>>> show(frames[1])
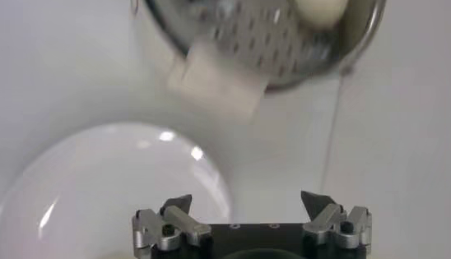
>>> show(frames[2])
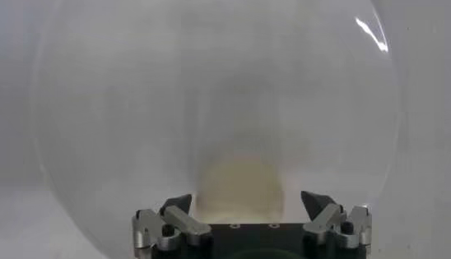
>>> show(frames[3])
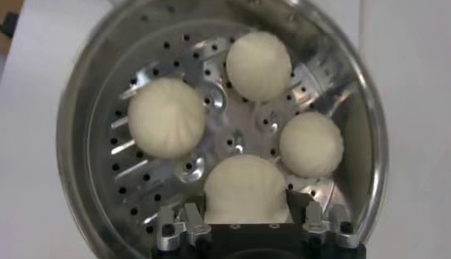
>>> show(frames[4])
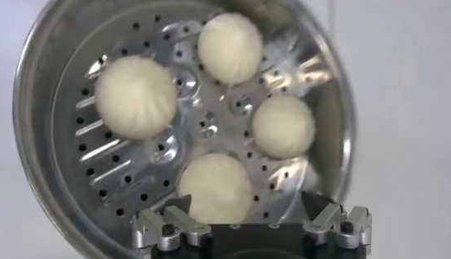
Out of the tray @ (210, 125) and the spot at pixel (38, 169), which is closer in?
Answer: The spot at pixel (38, 169)
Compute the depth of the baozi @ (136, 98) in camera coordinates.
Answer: 9.1 in
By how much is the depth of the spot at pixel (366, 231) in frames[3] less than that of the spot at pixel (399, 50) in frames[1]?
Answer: 15.4 in
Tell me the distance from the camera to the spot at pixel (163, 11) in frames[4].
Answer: 12.0 in
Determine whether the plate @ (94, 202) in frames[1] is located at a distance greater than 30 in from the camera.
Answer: Nope
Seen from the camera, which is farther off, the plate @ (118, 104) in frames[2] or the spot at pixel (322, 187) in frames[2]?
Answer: The spot at pixel (322, 187) in frames[2]
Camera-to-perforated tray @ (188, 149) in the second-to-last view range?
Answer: 10.1 in
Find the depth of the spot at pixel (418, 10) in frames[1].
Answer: 25.7 in
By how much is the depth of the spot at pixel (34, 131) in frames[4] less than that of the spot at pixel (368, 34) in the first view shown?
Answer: 5.1 in
